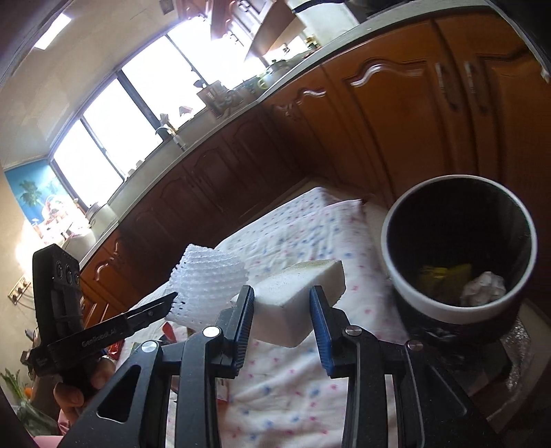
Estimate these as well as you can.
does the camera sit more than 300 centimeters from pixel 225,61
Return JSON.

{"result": false}

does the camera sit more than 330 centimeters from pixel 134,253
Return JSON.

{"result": false}

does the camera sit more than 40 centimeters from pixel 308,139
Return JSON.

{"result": true}

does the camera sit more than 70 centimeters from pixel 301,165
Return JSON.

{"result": true}

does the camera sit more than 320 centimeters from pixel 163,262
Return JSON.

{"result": false}

